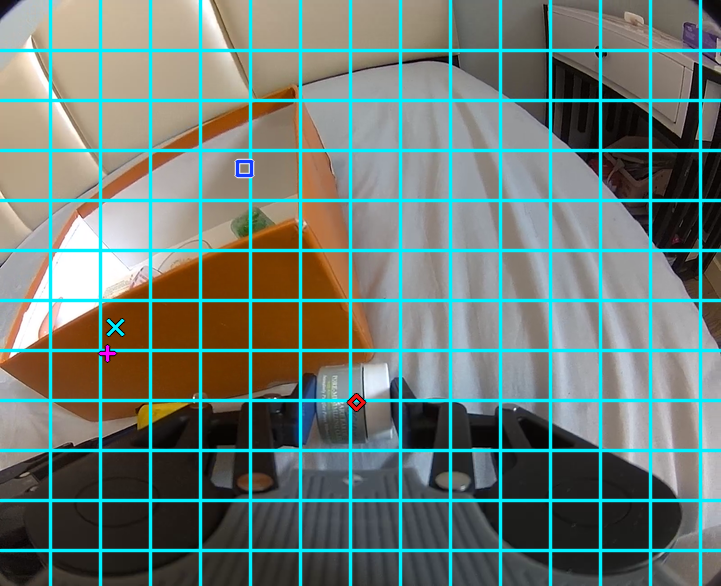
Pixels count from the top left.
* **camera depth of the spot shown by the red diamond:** 12.0cm
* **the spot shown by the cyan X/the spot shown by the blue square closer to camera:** the spot shown by the cyan X
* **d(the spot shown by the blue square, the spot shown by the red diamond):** 25.0cm
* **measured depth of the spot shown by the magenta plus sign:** 14.6cm
